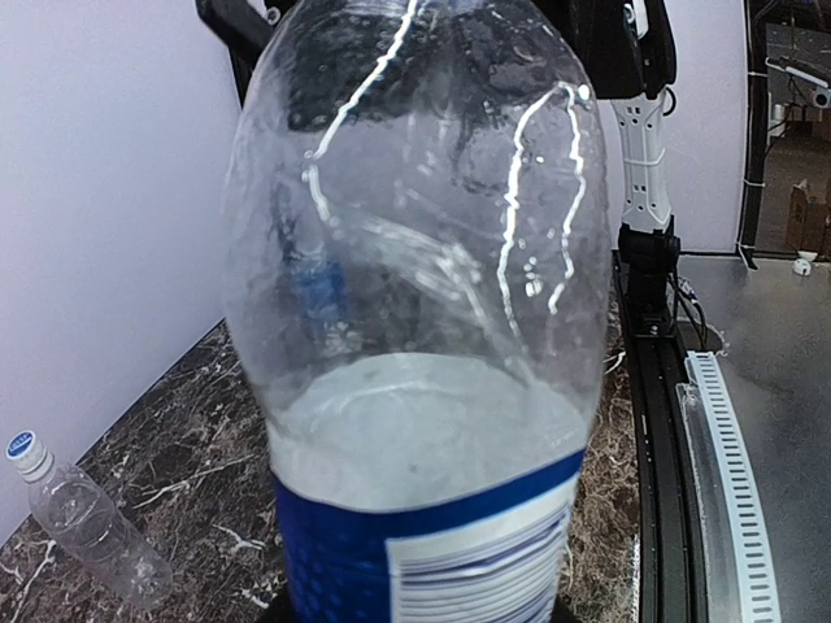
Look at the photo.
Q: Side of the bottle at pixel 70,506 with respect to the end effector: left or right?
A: My answer: left.
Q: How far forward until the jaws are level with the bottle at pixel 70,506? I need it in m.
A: I'd say 0.100 m.
